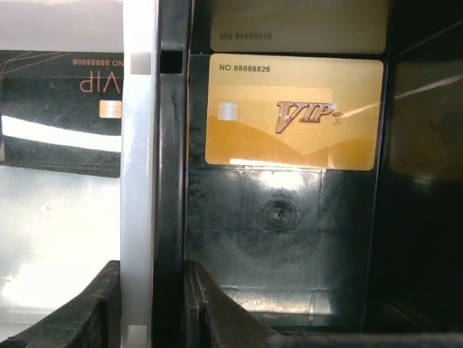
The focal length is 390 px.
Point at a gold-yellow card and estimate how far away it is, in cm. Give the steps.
Location: (294, 106)
Opposite edges: (207, 108), (378, 115)
Size in pixels = sqrt((378 - 207)^2 + (115 - 108)^2) = 171 px
Physical size ≈ 9.1 cm
Distance from the camera = focal length * physical size / size in pixels = 390 * 9.1 / 171 = 20.8 cm
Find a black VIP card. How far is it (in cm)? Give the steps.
Location: (42, 106)
Opposite edges: (39, 169), (42, 52)
Size in pixels = sqrt((42 - 39)^2 + (169 - 52)^2) = 117 px
Physical size ≈ 6.3 cm
Distance from the camera = focal length * physical size / size in pixels = 390 * 6.3 / 117 = 21.0 cm
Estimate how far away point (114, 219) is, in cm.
22.3
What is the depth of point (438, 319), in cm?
16.9
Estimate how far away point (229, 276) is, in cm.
21.6
